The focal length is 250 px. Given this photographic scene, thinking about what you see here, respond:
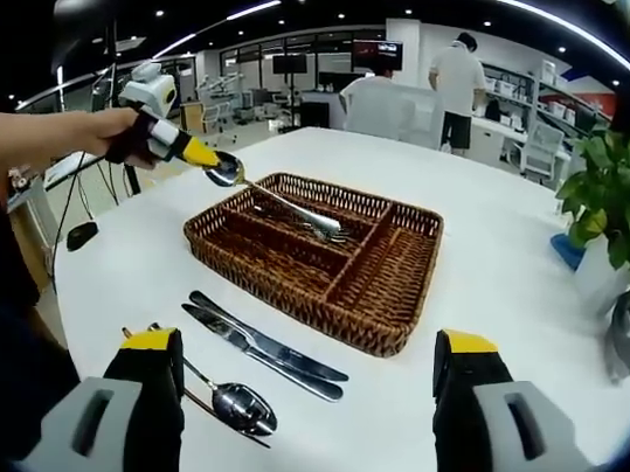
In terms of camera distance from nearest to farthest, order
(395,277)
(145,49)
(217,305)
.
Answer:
(217,305) < (395,277) < (145,49)

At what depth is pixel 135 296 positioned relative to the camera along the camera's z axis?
289 millimetres

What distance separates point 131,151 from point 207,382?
1.005ft

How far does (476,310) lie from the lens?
27.6cm

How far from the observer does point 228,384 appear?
207mm

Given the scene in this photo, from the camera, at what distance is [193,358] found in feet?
0.748

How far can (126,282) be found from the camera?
1.011 ft

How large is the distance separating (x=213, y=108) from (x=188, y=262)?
4.086 m

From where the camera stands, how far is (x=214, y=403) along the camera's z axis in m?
0.187

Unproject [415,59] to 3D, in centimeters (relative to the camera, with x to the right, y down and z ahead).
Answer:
(204.3, -346.1, 366.5)

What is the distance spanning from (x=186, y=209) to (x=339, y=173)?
1.311 feet

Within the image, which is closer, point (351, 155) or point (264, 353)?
point (264, 353)

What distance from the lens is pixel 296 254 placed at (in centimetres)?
35.2

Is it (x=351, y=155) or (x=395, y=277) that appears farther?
(x=351, y=155)

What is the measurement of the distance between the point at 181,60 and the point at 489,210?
7115 millimetres

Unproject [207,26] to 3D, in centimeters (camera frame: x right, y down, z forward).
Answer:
(-231.3, -455.6, 352.8)

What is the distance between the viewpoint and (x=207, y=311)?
0.929 feet

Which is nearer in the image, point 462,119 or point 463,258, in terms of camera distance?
point 463,258

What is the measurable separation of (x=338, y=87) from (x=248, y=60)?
3.017 metres

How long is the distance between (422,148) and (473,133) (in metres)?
1.854

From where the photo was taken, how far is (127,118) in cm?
22.2

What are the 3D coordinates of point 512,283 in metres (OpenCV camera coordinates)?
(0.326, 0.083, 0.306)

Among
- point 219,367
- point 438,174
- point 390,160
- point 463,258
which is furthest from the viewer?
point 390,160
